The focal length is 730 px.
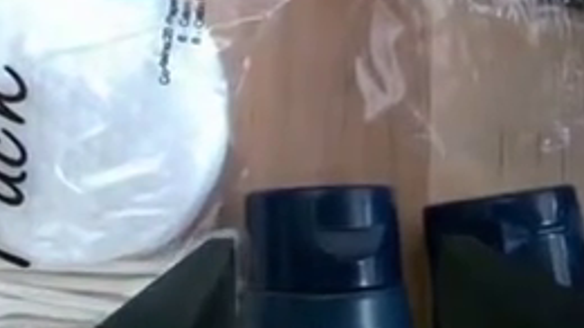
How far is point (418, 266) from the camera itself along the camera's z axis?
0.15 meters

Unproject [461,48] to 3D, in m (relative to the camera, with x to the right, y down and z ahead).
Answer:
(0.038, -0.026, 0.162)

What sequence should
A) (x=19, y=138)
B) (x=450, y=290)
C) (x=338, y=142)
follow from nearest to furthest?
(x=450, y=290) → (x=19, y=138) → (x=338, y=142)

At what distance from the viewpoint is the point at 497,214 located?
0.13 meters

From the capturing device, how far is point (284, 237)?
0.13 meters

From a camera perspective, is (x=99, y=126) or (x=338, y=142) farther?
(x=338, y=142)

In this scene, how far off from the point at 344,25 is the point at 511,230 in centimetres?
6.2

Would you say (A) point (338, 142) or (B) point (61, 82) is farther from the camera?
(A) point (338, 142)

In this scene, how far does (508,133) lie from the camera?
0.516 feet

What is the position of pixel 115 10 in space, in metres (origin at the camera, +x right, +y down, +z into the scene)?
(-0.032, -0.028, 0.130)

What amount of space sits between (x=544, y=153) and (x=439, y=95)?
0.03 metres

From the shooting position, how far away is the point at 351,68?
0.16 m

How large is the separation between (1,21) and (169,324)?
0.08m

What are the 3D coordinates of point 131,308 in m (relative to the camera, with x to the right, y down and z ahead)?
(-0.017, 0.016, 0.080)

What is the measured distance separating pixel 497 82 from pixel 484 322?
83mm

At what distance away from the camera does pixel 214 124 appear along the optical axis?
0.13m

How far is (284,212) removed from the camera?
0.422 ft

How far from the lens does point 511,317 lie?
81 millimetres

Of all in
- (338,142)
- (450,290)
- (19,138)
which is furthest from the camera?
(338,142)

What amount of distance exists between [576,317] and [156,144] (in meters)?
0.08

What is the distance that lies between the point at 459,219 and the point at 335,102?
0.04 meters

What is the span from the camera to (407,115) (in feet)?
0.52
